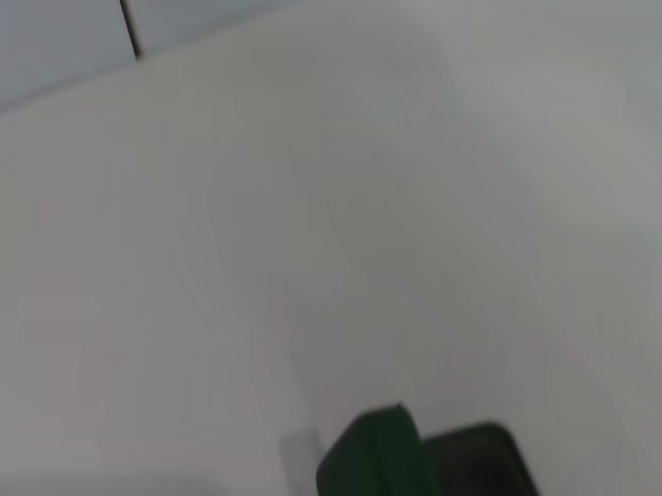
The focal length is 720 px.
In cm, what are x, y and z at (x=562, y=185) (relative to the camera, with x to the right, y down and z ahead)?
(11.3, -3.0, 35.5)

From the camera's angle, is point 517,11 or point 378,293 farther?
point 517,11

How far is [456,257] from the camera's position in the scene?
0.331 m

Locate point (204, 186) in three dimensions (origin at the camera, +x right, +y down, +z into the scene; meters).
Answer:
(-0.062, -0.030, 0.349)

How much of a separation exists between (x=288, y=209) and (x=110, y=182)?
3.48 inches

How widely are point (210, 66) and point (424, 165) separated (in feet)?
0.438

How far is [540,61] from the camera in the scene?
1.306 feet

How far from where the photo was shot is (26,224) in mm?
334

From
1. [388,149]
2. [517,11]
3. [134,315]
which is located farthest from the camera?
[517,11]

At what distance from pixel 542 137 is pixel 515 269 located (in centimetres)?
8.2

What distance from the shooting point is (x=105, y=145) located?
36.6cm

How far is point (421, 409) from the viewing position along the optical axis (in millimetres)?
299

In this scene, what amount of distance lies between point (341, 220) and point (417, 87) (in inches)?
3.81

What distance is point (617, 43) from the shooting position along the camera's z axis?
0.408 meters

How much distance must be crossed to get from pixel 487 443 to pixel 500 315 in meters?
0.059

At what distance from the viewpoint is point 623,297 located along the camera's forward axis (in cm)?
32.3

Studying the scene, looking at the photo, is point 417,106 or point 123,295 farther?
point 417,106

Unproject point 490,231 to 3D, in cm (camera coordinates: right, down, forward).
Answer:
(7.5, -0.8, 33.9)

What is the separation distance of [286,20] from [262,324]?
0.197 metres

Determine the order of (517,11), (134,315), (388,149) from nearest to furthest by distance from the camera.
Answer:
(134,315), (388,149), (517,11)

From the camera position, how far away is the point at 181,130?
1.215 ft

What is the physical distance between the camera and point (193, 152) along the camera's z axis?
1.185ft

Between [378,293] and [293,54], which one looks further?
[293,54]
